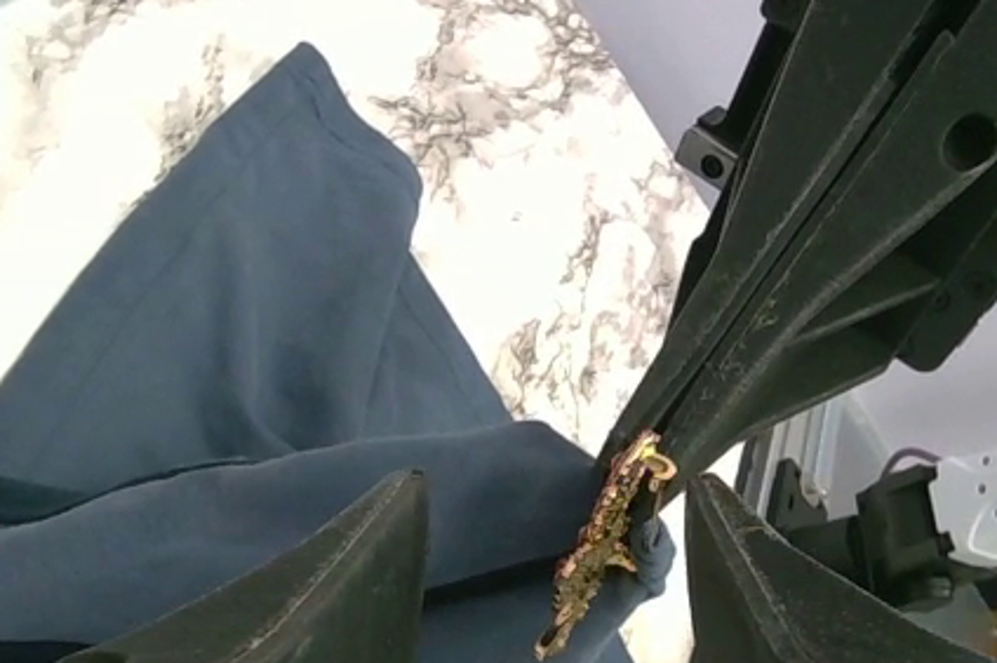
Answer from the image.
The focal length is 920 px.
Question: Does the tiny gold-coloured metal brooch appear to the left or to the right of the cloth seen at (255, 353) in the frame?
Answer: right

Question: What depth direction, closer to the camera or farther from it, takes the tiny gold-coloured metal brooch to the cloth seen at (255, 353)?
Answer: farther

